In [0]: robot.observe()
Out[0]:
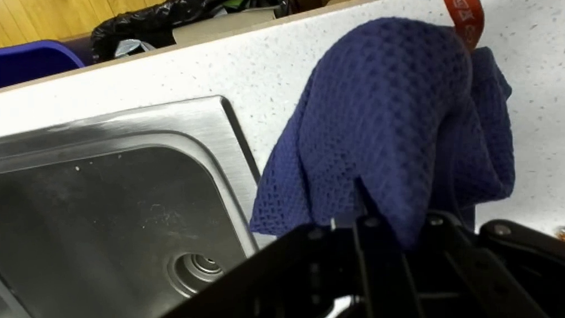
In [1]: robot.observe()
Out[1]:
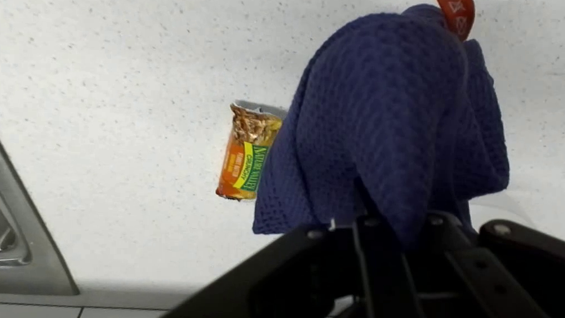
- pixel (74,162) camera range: 0.45m
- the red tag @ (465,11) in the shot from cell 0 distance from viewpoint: 0.26m
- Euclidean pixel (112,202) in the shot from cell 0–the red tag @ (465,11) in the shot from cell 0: 0.41m
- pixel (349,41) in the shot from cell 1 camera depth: 0.13m
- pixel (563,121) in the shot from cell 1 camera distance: 0.37m
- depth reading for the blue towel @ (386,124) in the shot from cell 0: 0.12m
